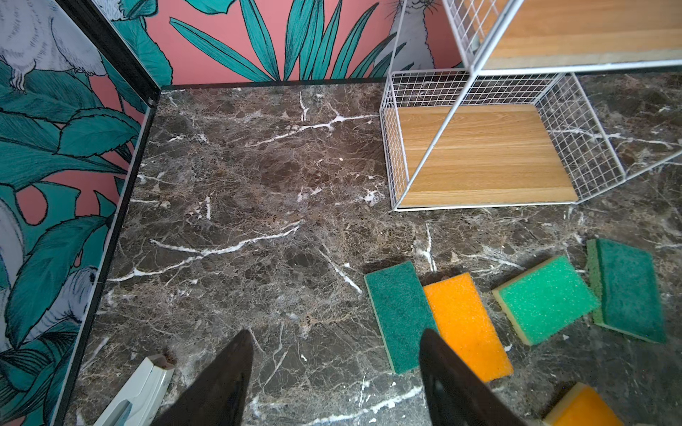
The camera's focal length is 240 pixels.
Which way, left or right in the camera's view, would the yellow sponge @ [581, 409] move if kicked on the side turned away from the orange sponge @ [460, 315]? Left
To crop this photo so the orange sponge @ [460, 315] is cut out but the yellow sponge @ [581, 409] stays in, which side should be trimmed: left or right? Left
